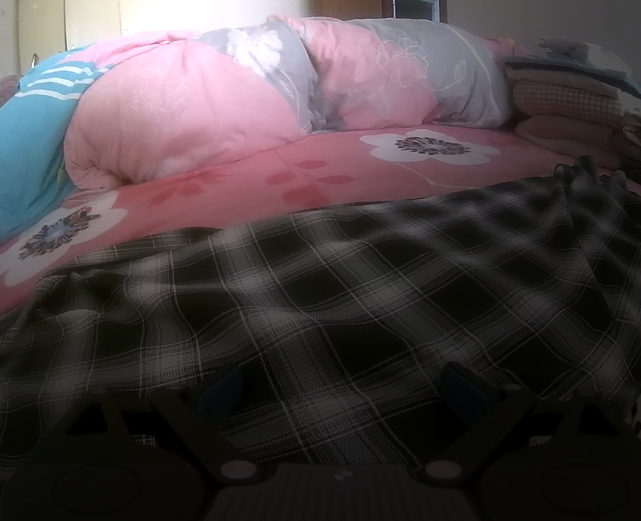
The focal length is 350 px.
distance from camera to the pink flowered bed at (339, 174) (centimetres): 45.8
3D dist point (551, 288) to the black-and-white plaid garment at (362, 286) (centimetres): 12.0
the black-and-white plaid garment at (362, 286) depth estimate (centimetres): 20.0
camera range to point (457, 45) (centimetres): 59.7
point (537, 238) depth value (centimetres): 23.4
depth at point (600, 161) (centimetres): 52.0
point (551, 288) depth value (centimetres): 18.2
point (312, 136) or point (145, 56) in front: point (145, 56)
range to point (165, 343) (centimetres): 17.0
